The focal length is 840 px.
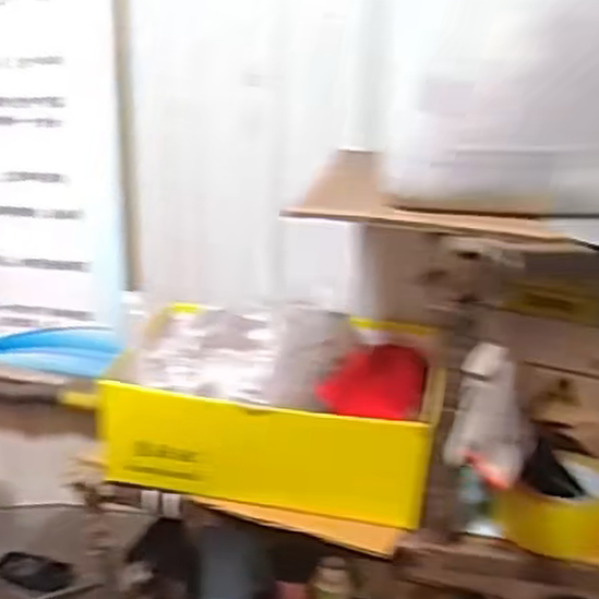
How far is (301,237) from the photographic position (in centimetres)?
105.2

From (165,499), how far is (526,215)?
1.490 feet

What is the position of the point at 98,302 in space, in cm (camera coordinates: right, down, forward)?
(-27.7, 0.6, 115.4)

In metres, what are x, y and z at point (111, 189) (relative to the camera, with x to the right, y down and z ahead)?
(-0.244, -0.138, 1.108)

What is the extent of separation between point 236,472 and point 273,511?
55 millimetres

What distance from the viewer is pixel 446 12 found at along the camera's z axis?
30.23 inches

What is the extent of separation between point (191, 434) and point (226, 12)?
0.479m

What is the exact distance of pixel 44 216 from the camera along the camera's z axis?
1124mm

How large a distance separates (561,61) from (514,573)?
46.9cm

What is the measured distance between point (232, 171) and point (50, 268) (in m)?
0.297

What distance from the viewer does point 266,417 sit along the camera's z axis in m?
0.839

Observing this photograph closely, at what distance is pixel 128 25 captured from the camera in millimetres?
1041

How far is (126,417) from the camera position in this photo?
0.858m

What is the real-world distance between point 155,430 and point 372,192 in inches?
12.34

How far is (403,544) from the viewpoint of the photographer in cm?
85.2

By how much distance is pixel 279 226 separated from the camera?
1.059 m

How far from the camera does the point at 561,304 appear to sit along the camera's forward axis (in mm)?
1047

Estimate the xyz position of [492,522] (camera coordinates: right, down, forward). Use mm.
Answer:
(196, 230, 869)
